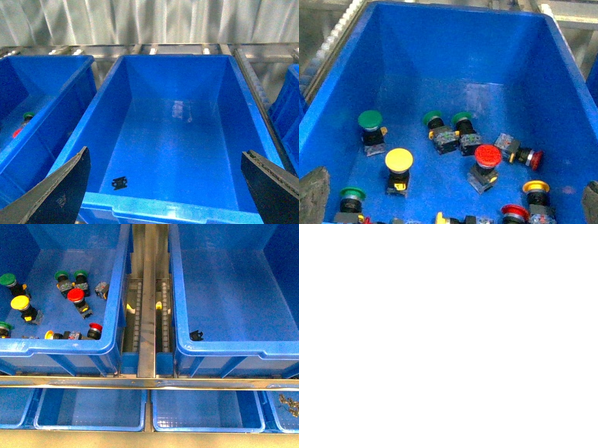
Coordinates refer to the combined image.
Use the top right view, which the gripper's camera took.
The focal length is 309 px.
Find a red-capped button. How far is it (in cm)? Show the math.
Position in the image: (488, 155)
Edges: (475, 156), (501, 156)
Apparent size = 501 - 475 = 26 px
Actual size ≈ 4.0 cm
Depth = focal length × actual size / apparent size = 309 × 4.0 / 26 = 47.5 cm
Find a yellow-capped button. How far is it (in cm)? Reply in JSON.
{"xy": [399, 159], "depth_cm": 45.3}
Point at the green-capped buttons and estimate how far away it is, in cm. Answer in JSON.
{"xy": [370, 120], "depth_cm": 51.1}
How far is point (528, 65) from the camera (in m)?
0.67
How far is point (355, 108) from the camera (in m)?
0.51
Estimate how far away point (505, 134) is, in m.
0.56
